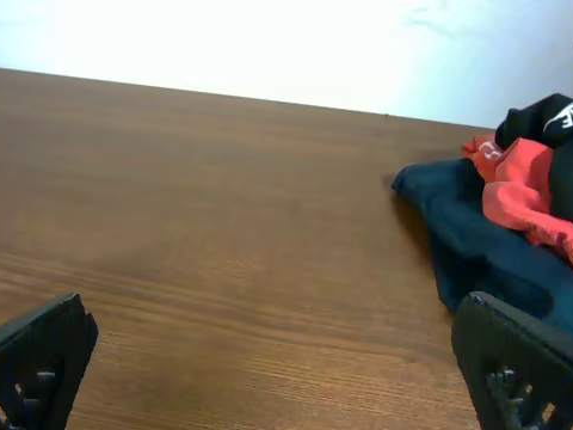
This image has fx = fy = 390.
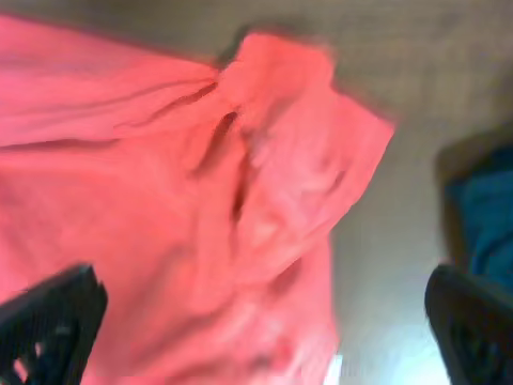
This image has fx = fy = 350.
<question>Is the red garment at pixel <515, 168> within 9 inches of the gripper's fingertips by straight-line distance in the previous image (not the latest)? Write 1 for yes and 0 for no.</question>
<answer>0</answer>
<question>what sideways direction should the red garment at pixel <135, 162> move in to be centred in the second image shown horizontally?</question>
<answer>right</answer>
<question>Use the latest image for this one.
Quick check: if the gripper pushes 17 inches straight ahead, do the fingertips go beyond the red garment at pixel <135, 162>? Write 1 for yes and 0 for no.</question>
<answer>1</answer>
